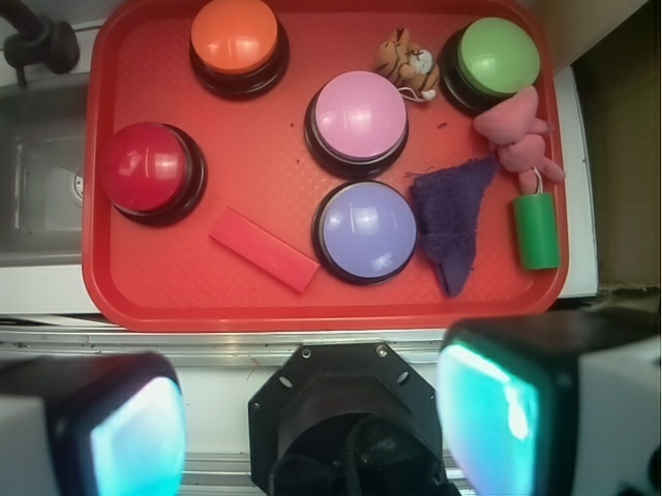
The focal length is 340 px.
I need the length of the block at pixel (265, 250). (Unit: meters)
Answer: It's about 0.090 m long.
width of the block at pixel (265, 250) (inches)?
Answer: Just about 1.1 in.
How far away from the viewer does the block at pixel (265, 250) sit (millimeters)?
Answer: The depth is 275 mm.
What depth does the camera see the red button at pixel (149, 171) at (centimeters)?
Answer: The depth is 25.5 cm.
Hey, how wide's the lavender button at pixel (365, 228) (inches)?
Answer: It's about 3.0 in across.
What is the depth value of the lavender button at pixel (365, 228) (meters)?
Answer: The camera is 0.260 m from the lavender button at pixel (365, 228).
